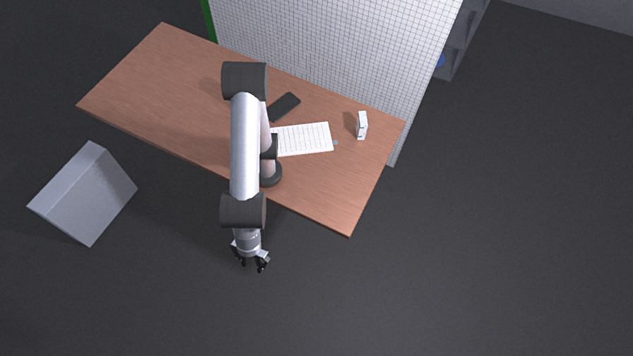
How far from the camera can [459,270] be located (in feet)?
7.29

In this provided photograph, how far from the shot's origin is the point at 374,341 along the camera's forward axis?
2.03 m

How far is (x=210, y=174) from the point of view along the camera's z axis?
2458 mm

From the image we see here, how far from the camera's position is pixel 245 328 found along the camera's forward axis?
2.04 meters

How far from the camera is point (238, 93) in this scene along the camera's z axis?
0.88 m

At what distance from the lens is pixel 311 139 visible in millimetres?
1509

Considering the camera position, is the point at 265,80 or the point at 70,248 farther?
the point at 70,248

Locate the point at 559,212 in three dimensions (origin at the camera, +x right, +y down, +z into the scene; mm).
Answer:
(1498, 215, 2419)

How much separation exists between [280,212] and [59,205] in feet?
3.67

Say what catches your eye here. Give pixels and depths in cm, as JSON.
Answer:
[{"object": "phone", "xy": [282, 107], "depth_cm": 159.0}, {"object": "box", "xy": [361, 125], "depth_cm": 145.5}, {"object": "keyboard", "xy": [303, 138], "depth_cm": 150.9}]

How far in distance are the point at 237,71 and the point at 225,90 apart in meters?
0.05

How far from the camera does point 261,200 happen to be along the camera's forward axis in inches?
35.32

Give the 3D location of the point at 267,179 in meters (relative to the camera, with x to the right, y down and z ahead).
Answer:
(-0.175, 0.006, 1.398)

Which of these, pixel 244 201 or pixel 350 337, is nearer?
pixel 244 201

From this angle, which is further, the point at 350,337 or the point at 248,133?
the point at 350,337

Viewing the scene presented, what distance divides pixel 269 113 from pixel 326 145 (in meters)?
0.27

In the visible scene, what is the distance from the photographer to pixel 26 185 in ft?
7.80

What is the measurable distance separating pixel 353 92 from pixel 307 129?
69.8 cm
